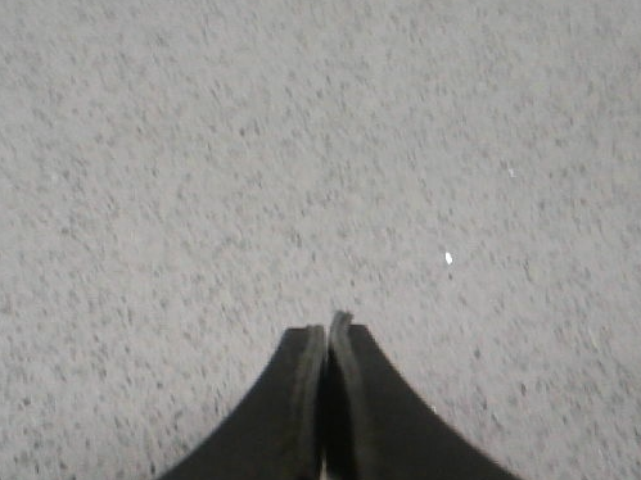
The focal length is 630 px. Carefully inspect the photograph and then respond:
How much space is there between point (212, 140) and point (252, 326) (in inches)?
3.75

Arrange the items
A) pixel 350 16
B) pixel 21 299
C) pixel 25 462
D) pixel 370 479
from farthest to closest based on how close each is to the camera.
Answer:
pixel 350 16 > pixel 21 299 > pixel 25 462 > pixel 370 479

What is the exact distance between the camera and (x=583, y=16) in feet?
1.145

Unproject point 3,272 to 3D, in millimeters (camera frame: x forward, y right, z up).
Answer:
(253, -126, -13)

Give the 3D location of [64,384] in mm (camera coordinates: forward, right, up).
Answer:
(231, -92, -52)

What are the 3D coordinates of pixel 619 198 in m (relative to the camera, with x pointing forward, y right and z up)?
(0.285, 0.135, 0.019)

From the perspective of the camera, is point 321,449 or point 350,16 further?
point 350,16

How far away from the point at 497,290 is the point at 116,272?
0.155 meters

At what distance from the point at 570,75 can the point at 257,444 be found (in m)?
0.305

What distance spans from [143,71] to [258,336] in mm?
153

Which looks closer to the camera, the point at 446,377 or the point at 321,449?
the point at 321,449

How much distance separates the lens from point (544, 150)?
0.297 meters

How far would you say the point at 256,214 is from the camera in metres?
0.272

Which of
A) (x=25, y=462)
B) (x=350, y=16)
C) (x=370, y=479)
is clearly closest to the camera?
(x=370, y=479)

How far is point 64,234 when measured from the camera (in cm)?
26.3

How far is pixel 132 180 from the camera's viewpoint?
278 mm

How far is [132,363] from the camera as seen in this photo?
0.236m

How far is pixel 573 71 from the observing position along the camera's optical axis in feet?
1.069

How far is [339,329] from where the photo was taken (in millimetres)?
126

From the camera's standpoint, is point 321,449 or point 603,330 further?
point 603,330

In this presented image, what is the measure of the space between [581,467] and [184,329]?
0.152 m

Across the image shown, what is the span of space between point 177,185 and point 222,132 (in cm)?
3.6

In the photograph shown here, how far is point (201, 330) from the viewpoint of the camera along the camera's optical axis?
0.244m
